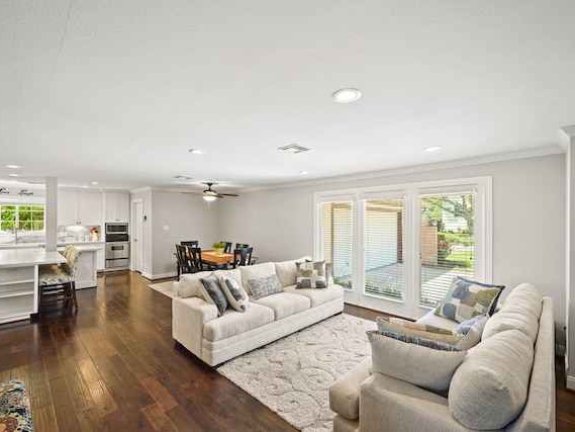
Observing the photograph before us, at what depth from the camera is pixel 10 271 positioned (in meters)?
4.24

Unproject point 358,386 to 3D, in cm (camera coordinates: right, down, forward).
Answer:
(42, 102, 171)

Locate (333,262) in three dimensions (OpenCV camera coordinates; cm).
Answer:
(90, 90, 555)

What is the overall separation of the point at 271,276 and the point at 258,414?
2073mm

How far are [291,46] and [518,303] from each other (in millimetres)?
2501

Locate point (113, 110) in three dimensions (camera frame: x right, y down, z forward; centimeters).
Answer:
(-130, -79, 211)

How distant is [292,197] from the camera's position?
6.29 m

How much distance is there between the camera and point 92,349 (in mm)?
3276

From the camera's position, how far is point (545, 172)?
131 inches

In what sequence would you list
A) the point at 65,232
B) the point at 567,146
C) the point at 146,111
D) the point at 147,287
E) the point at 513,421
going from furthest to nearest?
the point at 65,232
the point at 147,287
the point at 567,146
the point at 146,111
the point at 513,421

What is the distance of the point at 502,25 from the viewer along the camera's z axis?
1.20 meters

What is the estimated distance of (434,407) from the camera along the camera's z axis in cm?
136

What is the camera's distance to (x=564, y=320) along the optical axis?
10.4 ft

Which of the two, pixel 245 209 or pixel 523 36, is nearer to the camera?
pixel 523 36

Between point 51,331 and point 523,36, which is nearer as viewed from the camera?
point 523,36

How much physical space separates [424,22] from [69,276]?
582cm

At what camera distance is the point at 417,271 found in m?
4.37

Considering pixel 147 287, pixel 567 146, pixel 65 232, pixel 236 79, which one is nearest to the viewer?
pixel 236 79

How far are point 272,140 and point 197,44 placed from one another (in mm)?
1607

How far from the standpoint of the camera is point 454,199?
4.03 metres

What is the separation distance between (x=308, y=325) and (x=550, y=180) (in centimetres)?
340

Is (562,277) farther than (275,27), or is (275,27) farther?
(562,277)

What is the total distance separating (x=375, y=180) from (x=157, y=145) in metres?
3.42
